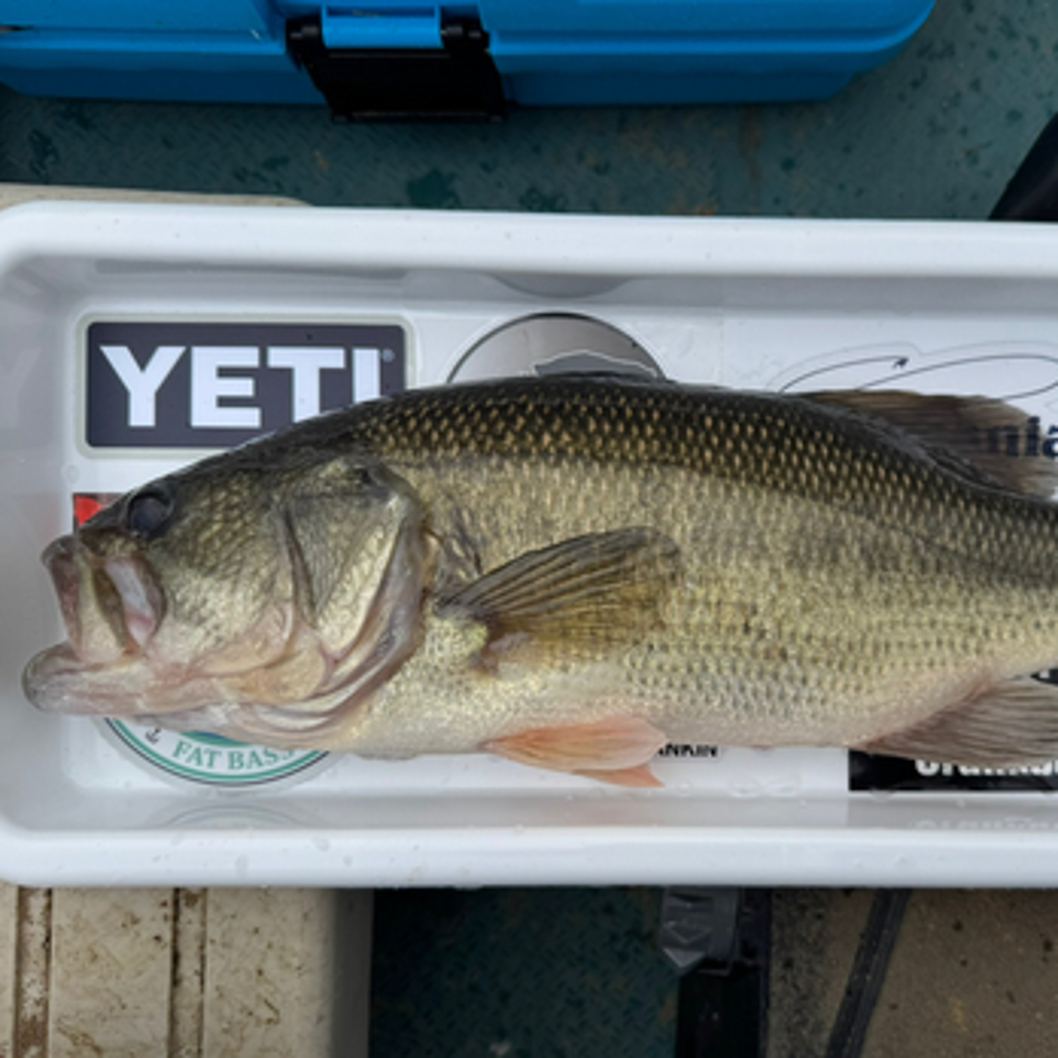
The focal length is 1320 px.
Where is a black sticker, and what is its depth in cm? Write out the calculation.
Position in the image: (229, 378)
Edges: (86, 393), (405, 360)
Span in pixels = sqrt((405 - 86)^2 + (393 - 360)^2) = 321 px
Physical span ≈ 10.3 cm
Distance from the camera = focal length * physical span / span in pixels = 1320 * 10.3 / 321 = 42.4 cm
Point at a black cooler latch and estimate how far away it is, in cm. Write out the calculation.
Position in the image: (405, 74)
Edges: (293, 56), (500, 83)
Span in pixels = sqrt((500 - 293)^2 + (83 - 56)^2) = 209 px
Physical span ≈ 7.3 cm
Distance from the camera = focal length * physical span / span in pixels = 1320 * 7.3 / 209 = 46.1 cm
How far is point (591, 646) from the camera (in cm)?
36.7
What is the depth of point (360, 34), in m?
0.434
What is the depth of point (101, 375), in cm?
42.4
